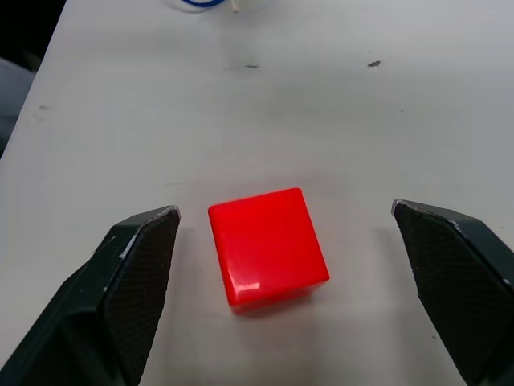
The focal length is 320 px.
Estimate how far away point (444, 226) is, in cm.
7.3
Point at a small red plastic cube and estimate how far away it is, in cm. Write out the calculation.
Pixel: (271, 261)
Endpoints: (219, 260), (316, 237)
Apparent size = sqrt((316 - 219)**2 + (260 - 237)**2) = 100 px
Real size ~ 2.9 cm
Distance from the camera = focal length * real size / apparent size = 320 * 2.9 / 100 = 9.3 cm
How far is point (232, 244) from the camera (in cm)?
9.0
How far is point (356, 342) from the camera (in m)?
0.098
